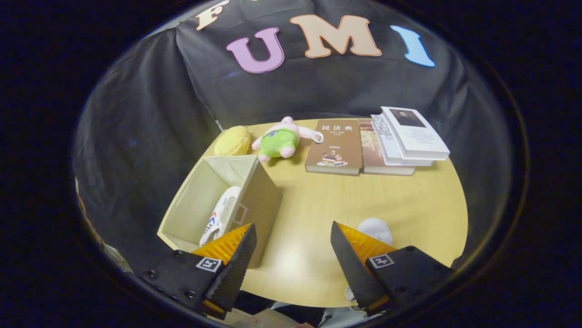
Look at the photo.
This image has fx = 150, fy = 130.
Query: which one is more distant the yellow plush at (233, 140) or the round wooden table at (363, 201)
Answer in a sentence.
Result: The yellow plush is further.
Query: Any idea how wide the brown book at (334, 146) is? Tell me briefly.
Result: About 16.7 centimetres, judging by the image.
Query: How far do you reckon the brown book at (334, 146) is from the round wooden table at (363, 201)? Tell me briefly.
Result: About 21.7 centimetres, straight-line.
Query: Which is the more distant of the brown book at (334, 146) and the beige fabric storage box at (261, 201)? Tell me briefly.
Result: Looks like the brown book.
